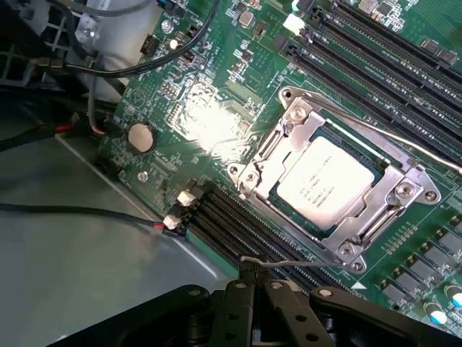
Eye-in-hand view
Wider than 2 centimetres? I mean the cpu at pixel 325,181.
yep
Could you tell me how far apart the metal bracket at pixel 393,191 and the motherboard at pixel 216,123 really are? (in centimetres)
Approximately 10.8 centimetres.
